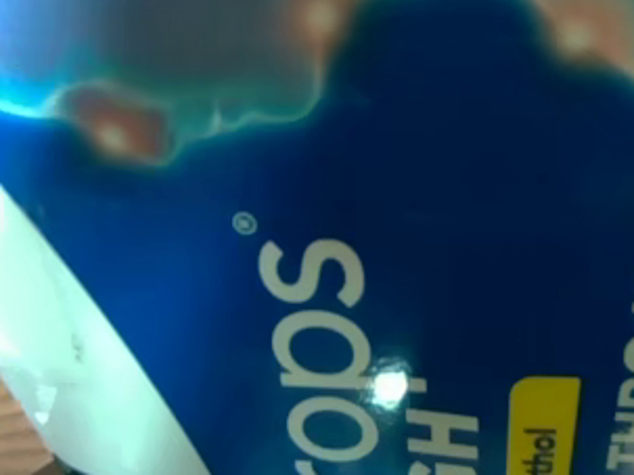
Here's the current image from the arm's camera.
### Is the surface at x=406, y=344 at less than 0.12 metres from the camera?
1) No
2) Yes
2

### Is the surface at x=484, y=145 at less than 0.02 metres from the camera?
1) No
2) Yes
1

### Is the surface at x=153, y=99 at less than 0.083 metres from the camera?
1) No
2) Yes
2

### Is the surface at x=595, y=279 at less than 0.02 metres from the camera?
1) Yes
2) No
2

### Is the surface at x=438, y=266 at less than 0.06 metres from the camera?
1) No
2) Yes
2

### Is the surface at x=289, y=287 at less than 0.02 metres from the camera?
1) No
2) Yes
1

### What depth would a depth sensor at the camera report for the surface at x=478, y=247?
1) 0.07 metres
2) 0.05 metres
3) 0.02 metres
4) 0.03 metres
2

